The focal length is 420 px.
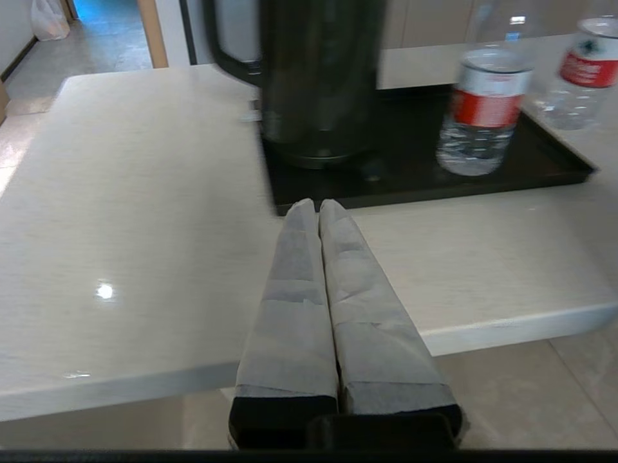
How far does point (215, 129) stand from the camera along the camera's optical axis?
0.546 meters

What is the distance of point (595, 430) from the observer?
1051mm

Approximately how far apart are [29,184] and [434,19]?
194.8 cm

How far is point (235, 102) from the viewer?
23.73 inches

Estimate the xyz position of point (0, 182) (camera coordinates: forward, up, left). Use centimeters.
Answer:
(179.1, 22.7, 141.4)

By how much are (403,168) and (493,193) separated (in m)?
0.097

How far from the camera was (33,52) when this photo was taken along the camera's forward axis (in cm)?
299.6

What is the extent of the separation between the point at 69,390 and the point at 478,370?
3.555ft

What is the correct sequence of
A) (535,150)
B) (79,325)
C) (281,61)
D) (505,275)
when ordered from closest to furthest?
(79,325), (505,275), (281,61), (535,150)

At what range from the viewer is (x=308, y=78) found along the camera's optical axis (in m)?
0.403

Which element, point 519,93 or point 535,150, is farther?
point 535,150

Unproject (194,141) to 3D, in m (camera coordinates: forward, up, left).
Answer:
(0.523, 0.115, 0.148)

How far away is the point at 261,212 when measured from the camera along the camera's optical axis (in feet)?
1.390

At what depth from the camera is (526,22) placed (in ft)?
1.198

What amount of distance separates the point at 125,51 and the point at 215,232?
3.224 m

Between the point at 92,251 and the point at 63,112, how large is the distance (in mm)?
324

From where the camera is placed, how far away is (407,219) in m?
0.422

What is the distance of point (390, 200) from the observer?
43.4 centimetres

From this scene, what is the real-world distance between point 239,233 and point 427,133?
281 millimetres

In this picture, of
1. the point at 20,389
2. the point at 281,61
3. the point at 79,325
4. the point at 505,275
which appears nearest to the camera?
the point at 20,389

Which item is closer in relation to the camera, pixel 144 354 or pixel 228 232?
pixel 144 354

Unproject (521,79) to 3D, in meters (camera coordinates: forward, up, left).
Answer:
(0.389, 0.137, -0.190)
